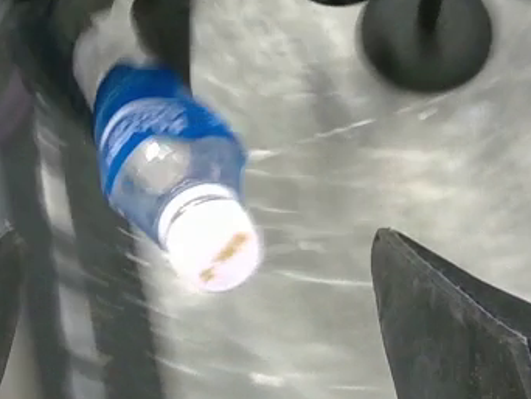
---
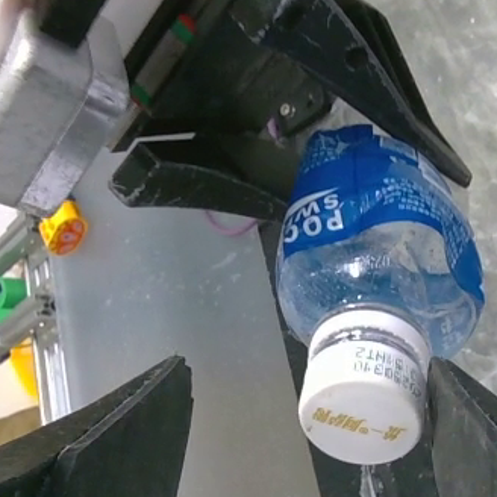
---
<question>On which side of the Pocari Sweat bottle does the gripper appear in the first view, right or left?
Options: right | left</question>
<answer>right</answer>
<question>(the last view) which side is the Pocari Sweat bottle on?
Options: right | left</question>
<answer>right</answer>
